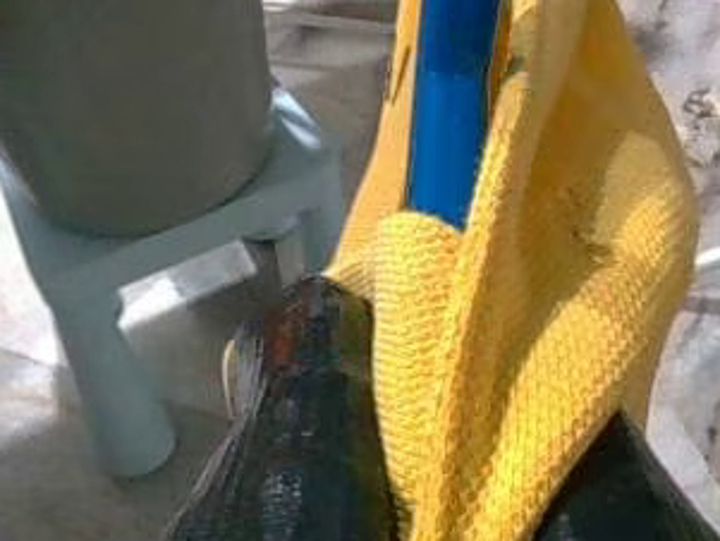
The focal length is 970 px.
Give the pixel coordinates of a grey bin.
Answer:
[113,61]

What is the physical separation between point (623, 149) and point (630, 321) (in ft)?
0.07

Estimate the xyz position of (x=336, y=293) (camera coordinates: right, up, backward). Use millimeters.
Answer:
(-2, -2, -77)

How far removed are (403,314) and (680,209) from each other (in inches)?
1.12

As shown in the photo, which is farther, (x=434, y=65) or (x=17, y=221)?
(x=17, y=221)

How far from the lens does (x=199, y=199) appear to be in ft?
2.71

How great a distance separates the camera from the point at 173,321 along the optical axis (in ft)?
3.61

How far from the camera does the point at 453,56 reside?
7.9 centimetres

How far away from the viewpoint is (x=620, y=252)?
0.07 meters

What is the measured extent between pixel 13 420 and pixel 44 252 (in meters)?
0.29

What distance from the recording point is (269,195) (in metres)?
0.85

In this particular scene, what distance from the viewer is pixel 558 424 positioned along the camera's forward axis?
6.2 centimetres

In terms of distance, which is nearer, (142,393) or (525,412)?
(525,412)

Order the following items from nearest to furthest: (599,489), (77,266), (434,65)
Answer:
(599,489), (434,65), (77,266)

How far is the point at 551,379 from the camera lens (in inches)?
2.51

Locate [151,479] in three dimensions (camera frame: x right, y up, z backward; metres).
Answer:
(-0.211, -0.212, -0.965)

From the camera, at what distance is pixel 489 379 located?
64mm

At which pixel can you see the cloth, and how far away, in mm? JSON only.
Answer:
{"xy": [496, 441], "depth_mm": 63}

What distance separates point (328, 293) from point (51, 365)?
3.499 ft
